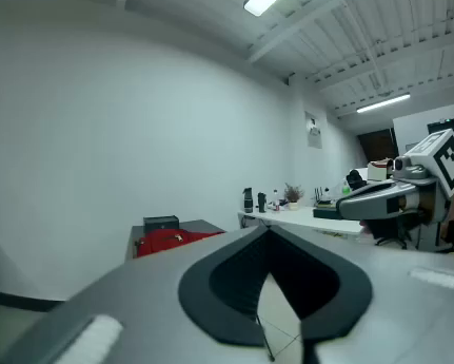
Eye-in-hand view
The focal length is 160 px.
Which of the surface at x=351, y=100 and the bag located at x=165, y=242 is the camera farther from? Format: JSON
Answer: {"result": "surface at x=351, y=100"}
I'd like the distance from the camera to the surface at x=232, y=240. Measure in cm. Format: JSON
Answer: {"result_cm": 9.6}
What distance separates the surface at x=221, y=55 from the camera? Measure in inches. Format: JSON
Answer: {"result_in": 60.7}
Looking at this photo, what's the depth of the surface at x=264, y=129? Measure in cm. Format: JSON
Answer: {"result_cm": 189.7}
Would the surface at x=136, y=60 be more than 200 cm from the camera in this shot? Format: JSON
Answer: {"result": false}
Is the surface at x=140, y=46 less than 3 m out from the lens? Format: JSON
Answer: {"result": true}
